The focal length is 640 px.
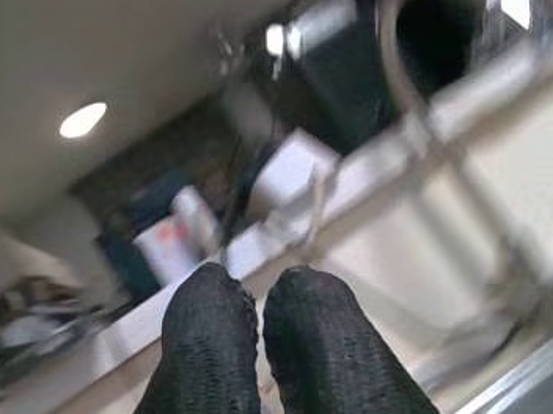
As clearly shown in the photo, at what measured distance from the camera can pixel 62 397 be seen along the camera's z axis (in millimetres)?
578

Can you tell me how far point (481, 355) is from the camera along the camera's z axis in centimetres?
63.7

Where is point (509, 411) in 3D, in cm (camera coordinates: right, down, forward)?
(19.8, 17.6, 54.8)

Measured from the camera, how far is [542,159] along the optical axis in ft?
2.313

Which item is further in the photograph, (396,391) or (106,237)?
(106,237)

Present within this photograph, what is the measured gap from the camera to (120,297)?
0.660 meters

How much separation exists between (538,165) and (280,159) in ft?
0.933

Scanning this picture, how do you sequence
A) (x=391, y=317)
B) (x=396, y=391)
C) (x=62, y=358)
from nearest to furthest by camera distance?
(x=396, y=391) < (x=62, y=358) < (x=391, y=317)

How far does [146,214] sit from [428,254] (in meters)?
0.300

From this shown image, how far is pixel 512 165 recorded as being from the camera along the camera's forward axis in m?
0.699

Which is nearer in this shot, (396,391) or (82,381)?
(396,391)

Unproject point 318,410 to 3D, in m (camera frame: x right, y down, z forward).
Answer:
(0.004, 0.022, 0.067)

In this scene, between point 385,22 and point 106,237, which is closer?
point 385,22

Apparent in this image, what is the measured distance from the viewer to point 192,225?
640 mm

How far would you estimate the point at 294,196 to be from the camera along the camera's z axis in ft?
2.013

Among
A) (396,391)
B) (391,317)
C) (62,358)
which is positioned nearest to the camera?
(396,391)

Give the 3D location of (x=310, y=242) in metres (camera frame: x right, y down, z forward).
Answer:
(0.033, 0.037, 0.640)

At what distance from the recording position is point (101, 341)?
588mm

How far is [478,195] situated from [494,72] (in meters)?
0.142

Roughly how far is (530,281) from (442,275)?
10.6 centimetres

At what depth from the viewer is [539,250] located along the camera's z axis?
0.692 meters

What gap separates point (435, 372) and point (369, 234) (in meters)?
0.153

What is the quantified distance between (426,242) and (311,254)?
12.1 centimetres
